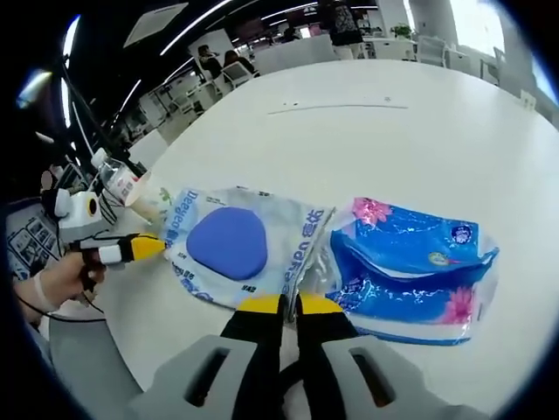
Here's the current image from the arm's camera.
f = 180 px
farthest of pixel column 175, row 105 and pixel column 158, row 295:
pixel column 175, row 105
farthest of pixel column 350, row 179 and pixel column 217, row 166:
pixel column 217, row 166
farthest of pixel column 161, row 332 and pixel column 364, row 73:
pixel column 364, row 73
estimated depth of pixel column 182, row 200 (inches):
8.6
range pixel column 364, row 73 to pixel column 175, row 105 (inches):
204.9
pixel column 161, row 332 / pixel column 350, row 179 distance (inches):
11.2
